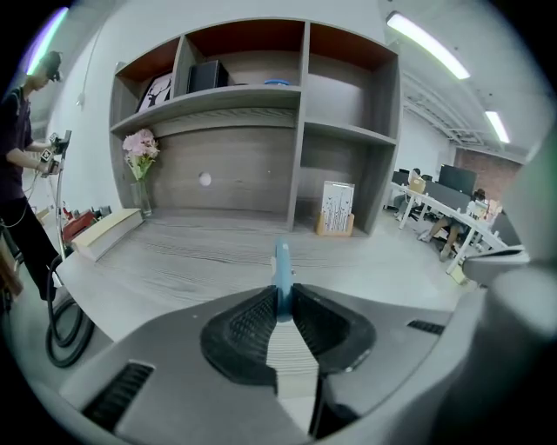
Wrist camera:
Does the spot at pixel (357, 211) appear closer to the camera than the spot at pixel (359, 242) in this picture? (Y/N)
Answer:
N
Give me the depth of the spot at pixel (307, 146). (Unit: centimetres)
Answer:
36.8cm
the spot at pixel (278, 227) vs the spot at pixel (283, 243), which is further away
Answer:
the spot at pixel (278, 227)
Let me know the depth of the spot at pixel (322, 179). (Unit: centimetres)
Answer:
41.5cm
